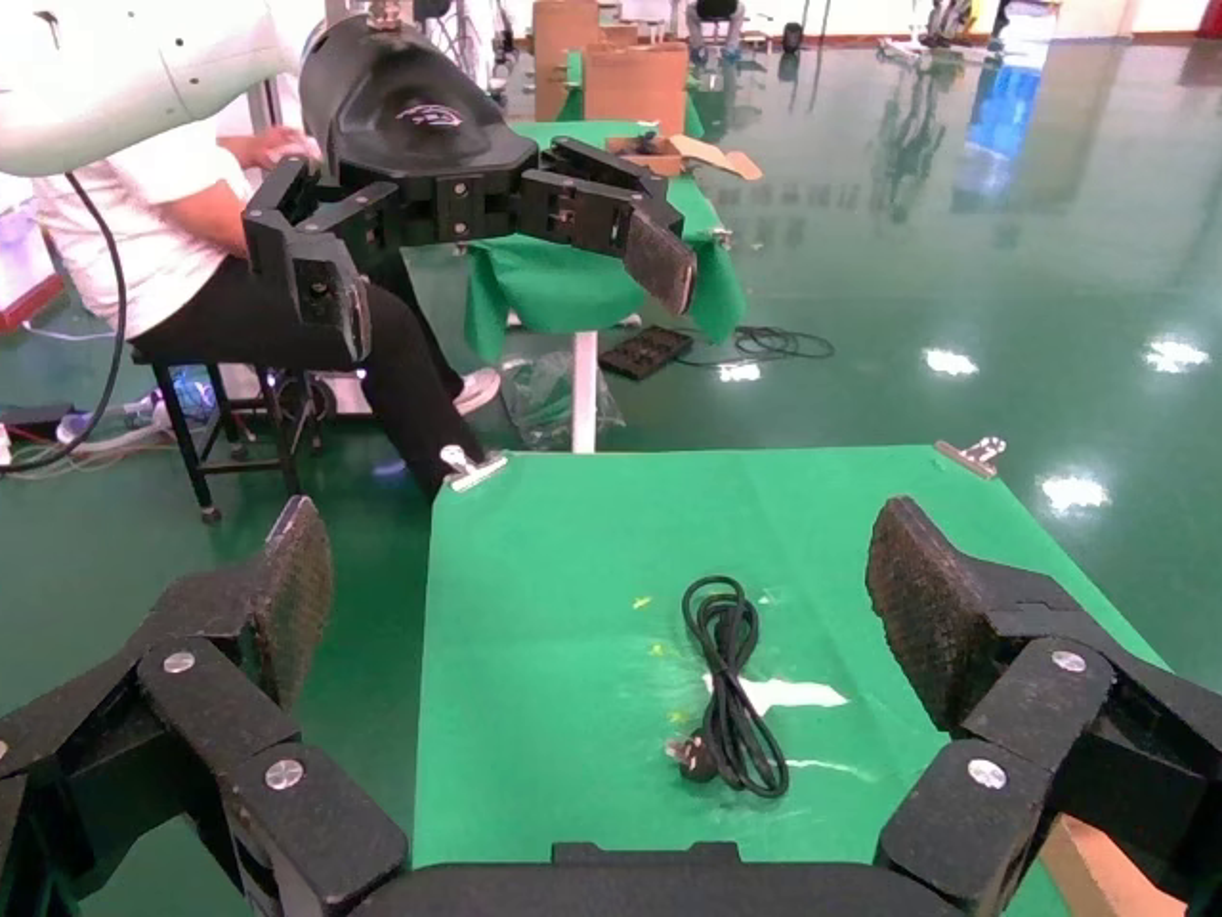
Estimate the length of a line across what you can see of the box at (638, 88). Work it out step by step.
True size ≈ 38.6 cm
Edges: (585, 88), (686, 88)
Apparent size = 686 − 585 = 101 px
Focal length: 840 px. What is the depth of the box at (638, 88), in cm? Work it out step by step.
Distance from the camera = focal length × true size / apparent size = 840 × 38.6 / 101 = 321.0 cm
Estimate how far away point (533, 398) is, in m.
2.285
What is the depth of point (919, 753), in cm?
59.3
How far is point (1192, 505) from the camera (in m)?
1.853
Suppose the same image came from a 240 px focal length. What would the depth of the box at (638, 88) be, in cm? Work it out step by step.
Distance from the camera = focal length × true size / apparent size = 240 × 38.6 / 101 = 91.7 cm
